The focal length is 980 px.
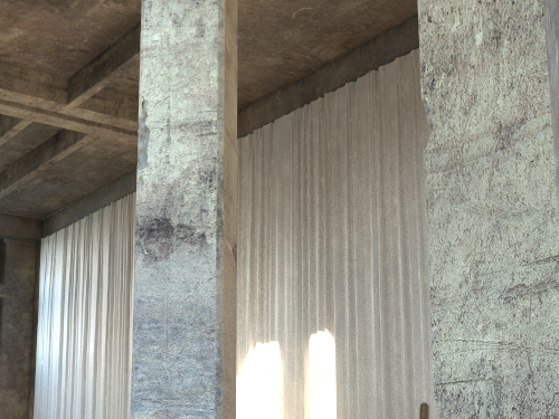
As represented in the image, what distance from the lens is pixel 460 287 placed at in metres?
3.30

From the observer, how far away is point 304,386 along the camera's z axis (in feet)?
55.1

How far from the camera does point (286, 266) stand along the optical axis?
1783 centimetres

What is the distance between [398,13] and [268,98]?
3.86m

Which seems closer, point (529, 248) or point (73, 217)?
point (529, 248)

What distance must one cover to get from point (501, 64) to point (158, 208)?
4.17ft

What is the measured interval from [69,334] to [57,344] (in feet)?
2.62

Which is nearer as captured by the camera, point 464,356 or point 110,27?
point 464,356

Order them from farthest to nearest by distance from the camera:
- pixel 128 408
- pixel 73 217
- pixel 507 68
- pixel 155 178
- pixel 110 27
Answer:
pixel 73 217, pixel 128 408, pixel 110 27, pixel 155 178, pixel 507 68

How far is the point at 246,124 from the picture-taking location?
65.6 feet

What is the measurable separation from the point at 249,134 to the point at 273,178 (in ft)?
4.42

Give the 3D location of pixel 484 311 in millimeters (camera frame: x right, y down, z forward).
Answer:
(653, 329, 3203)

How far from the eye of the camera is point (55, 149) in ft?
69.3

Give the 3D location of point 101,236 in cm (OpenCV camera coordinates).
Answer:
(-441, 66, 2404)

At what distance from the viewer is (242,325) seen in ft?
61.1

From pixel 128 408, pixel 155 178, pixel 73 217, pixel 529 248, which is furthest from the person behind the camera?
pixel 73 217

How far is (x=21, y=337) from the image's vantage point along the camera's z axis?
2665 centimetres

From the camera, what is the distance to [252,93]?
19.4 m

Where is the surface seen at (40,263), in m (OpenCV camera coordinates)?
(-6.62, 1.48, 26.80)

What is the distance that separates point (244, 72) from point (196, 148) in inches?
591

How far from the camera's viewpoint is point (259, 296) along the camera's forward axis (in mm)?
18268

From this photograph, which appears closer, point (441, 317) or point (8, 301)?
point (441, 317)

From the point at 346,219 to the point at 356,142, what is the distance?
4.31 feet
